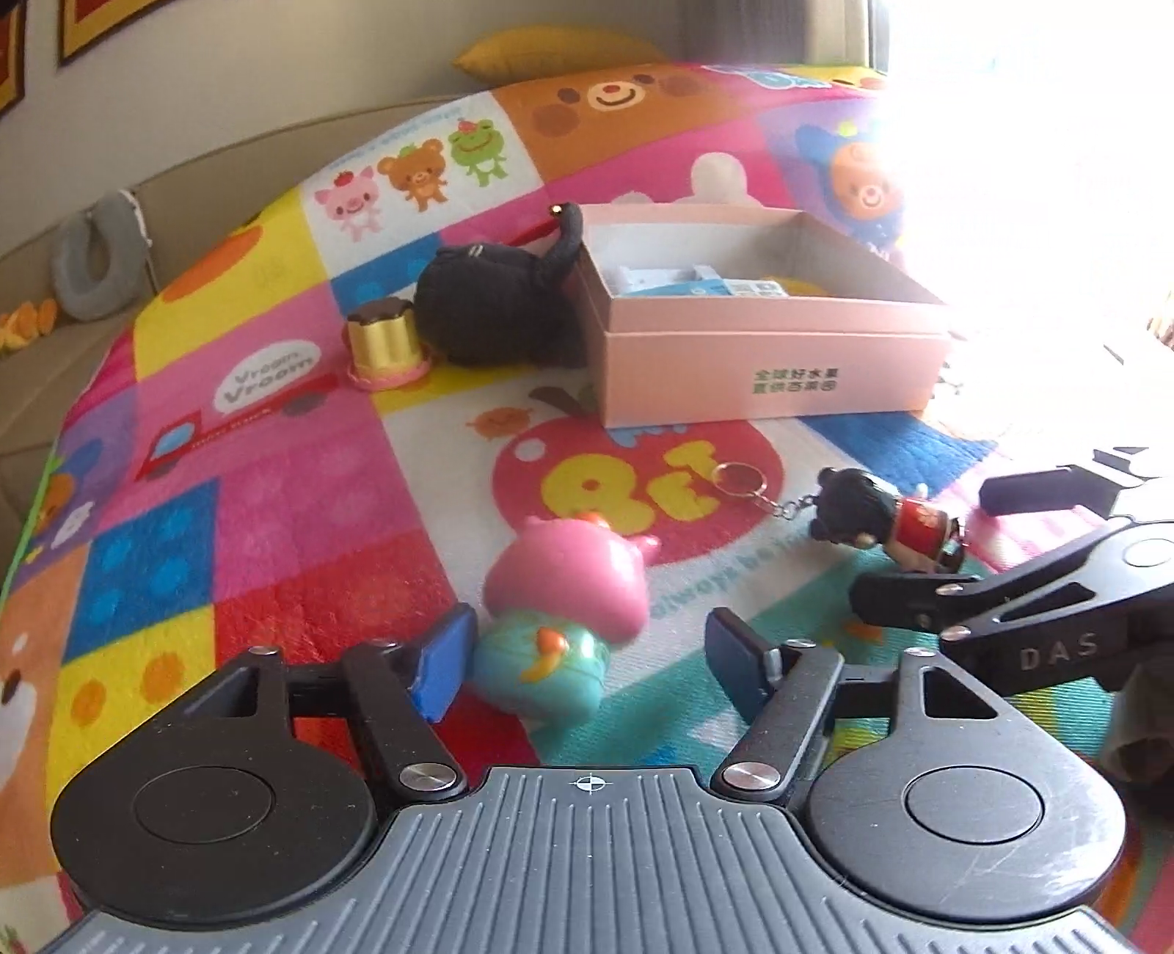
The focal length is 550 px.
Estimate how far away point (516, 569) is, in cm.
15.0
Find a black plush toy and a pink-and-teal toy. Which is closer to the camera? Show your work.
Black plush toy: pixel (486, 303), depth ≈ 29.0 cm
Pink-and-teal toy: pixel (569, 588), depth ≈ 14.4 cm
Comparison: 14.4 < 29.0
Closer to the camera: pink-and-teal toy
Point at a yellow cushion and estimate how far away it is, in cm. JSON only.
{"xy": [519, 54], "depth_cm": 77.1}
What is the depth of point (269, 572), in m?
0.20
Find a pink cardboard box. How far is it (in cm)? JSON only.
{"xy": [682, 359], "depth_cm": 24.8}
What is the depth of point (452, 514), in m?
0.22
